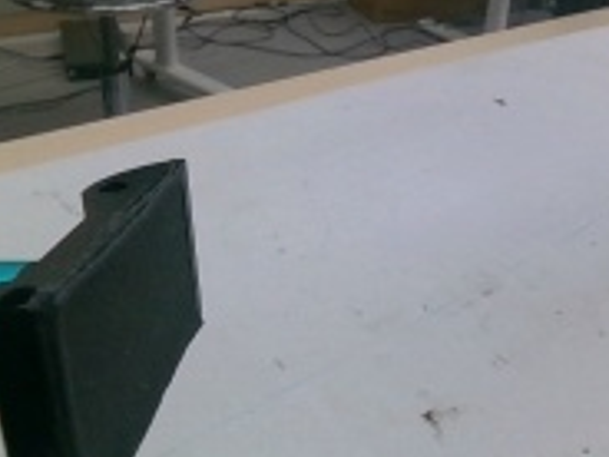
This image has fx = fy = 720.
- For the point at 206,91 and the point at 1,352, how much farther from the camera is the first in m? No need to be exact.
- 1.84 m
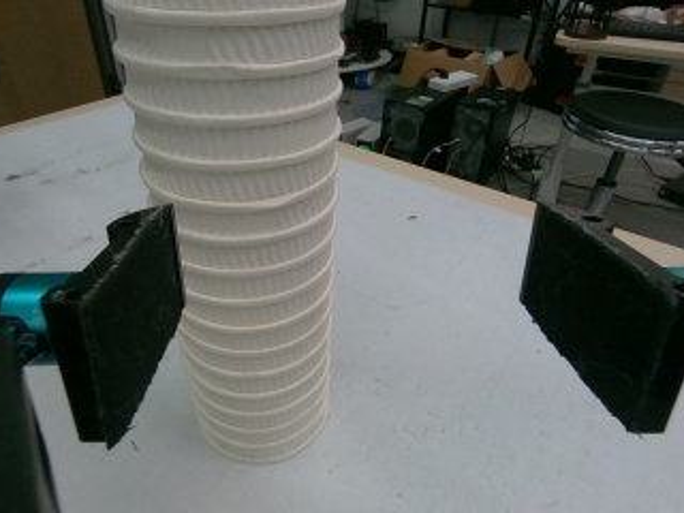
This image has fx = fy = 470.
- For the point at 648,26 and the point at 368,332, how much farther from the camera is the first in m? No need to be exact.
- 0.94 m
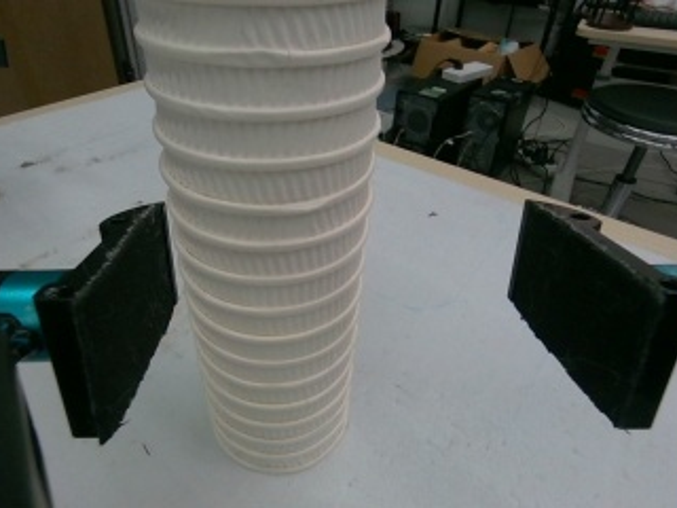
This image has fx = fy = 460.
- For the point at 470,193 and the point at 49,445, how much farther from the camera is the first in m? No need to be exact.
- 0.25 m
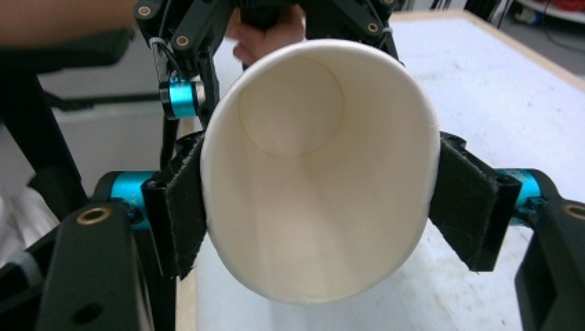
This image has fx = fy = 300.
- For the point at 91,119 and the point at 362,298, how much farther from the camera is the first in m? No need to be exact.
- 1.09 m
